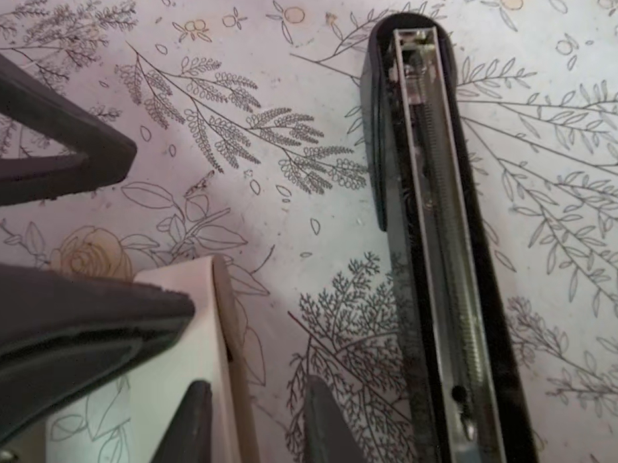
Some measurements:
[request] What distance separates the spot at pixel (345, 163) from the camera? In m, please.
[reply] It's 0.161 m away.
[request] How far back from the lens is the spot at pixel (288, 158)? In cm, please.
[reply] 16.1 cm or so.
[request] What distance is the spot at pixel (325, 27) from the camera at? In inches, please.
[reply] It's about 6.9 in away.
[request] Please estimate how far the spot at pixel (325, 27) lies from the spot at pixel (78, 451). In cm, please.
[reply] Looks like 16.3 cm.
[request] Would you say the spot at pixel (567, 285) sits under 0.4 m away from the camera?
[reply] Yes
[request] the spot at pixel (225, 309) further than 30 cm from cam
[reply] No
